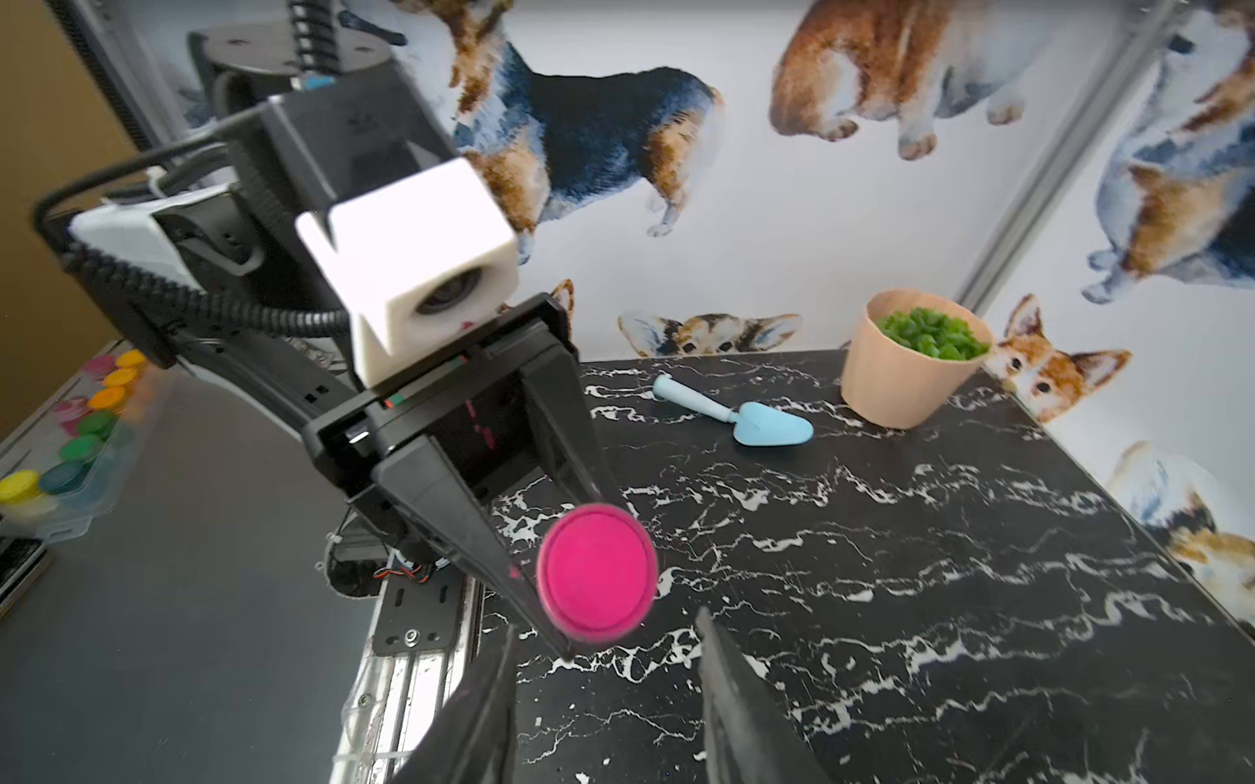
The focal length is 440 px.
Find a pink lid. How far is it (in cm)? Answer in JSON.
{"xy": [599, 559], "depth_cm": 11.1}
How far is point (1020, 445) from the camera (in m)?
0.538
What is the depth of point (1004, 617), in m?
0.406
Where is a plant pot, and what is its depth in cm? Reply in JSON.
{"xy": [895, 385], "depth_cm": 50.4}
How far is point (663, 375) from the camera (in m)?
0.576
